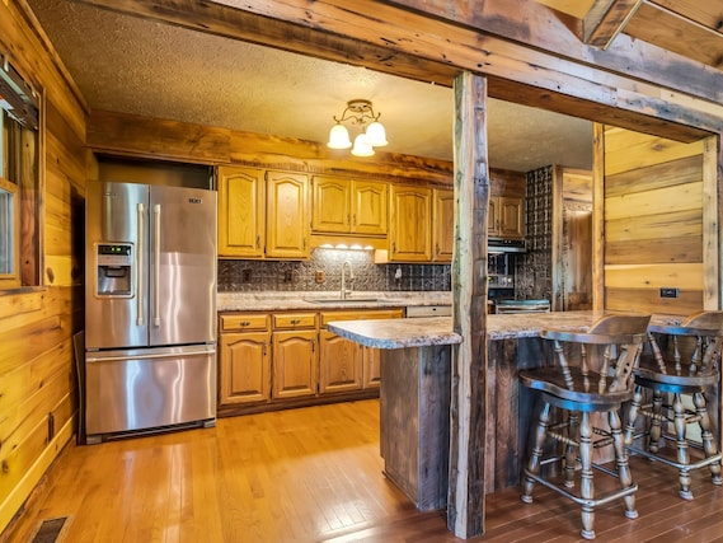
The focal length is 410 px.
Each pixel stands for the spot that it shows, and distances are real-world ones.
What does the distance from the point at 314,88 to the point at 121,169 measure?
2.03 meters

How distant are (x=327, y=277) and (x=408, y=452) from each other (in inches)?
101

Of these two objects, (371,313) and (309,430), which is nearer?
(309,430)

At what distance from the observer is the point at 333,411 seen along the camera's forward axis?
3.53 m

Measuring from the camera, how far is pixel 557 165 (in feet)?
15.7

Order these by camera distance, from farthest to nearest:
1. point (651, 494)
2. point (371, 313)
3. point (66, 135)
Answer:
point (371, 313) → point (66, 135) → point (651, 494)

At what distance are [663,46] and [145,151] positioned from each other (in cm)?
364

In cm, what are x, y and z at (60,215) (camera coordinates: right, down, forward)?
(-191, -35, 262)

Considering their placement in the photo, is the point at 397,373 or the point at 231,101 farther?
the point at 231,101

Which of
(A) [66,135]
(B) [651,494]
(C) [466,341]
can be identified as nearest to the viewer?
(C) [466,341]

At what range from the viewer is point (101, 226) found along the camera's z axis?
9.51 feet

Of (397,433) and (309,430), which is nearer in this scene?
(397,433)

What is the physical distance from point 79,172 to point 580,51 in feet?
11.1

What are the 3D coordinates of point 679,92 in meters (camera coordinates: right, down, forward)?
(1.83, -1.03, 2.35)

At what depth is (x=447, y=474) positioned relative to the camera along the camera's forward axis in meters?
1.99

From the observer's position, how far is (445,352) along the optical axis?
2.03 meters

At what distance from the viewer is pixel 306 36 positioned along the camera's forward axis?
1.52m

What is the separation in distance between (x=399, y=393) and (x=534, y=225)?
379 cm

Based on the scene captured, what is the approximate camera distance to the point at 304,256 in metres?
3.99

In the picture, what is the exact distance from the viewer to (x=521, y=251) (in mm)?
5142

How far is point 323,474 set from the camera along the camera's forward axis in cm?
236

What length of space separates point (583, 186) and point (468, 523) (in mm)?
4548

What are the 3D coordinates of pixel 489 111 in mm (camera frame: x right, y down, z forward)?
(1001, -1247, 3187)
